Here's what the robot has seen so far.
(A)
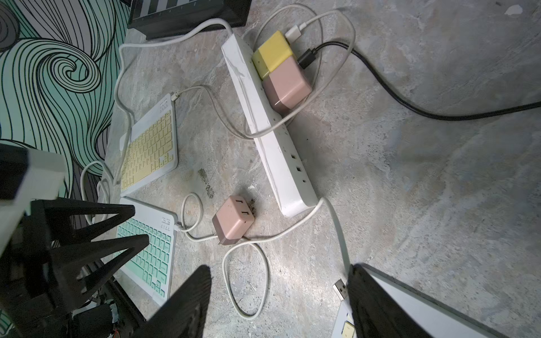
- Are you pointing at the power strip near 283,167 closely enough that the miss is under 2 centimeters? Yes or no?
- Yes
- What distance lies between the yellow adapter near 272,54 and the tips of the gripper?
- ~21.5 centimeters
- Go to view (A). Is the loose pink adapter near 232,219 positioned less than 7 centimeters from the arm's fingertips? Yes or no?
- No
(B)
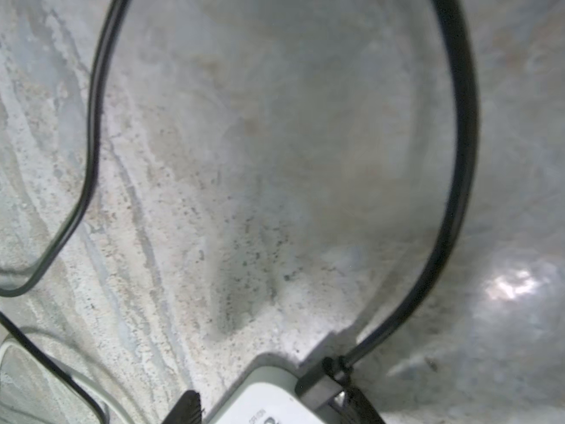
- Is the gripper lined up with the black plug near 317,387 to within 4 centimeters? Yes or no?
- Yes
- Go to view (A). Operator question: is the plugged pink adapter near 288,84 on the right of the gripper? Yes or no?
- Yes
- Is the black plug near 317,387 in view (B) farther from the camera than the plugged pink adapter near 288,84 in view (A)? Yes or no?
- No
